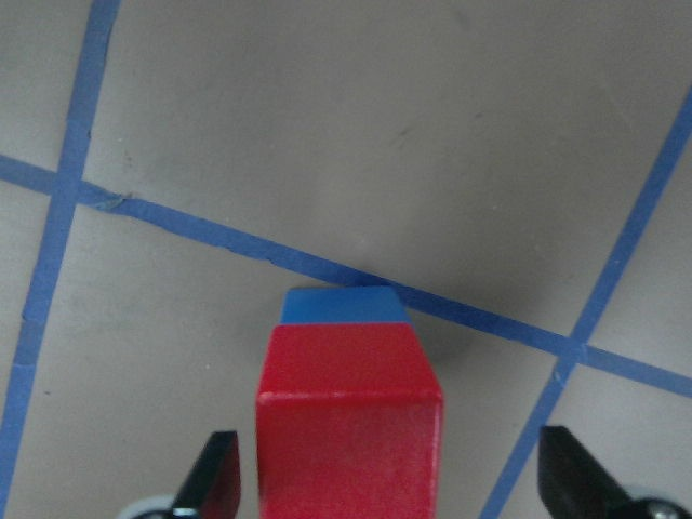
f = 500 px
Which is further off, pixel x=81, y=386 or pixel x=276, y=372?
Answer: Pixel x=81, y=386, by depth.
Checking: how far is pixel x=564, y=273 from my camera right now?
Answer: Estimated at 225 mm.
depth from camera for pixel x=364, y=105
Answer: It's roughly 202 mm from the lens.
Pixel x=3, y=51 or pixel x=280, y=348, which one's closer?
Answer: Pixel x=280, y=348 is closest.
the depth at pixel x=8, y=460?
Answer: Looks like 231 mm.
